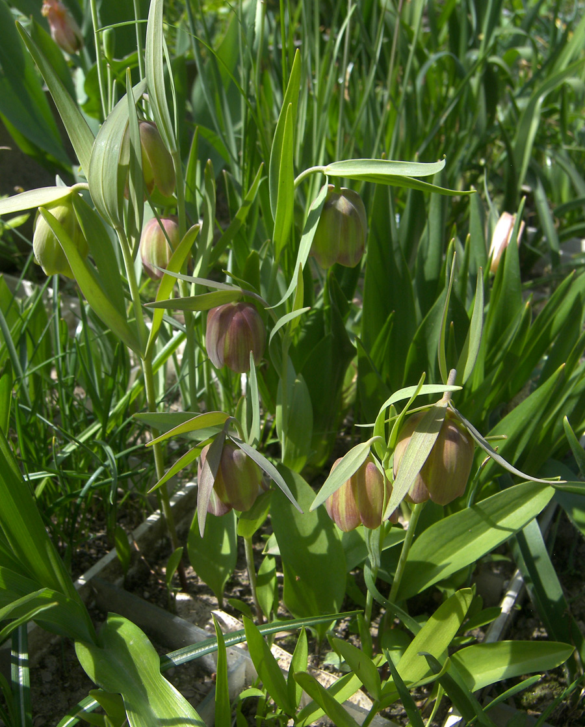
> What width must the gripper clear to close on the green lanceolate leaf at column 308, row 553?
2.4 cm, roughly.
